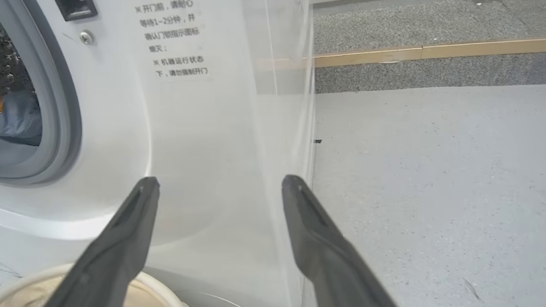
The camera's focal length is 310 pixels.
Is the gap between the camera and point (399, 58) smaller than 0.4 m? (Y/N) N
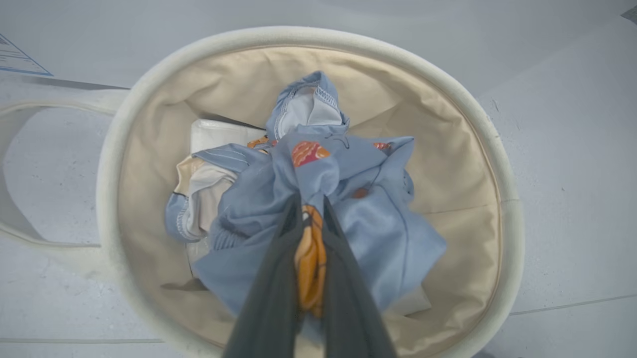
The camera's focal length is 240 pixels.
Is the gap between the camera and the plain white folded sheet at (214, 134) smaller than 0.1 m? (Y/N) N
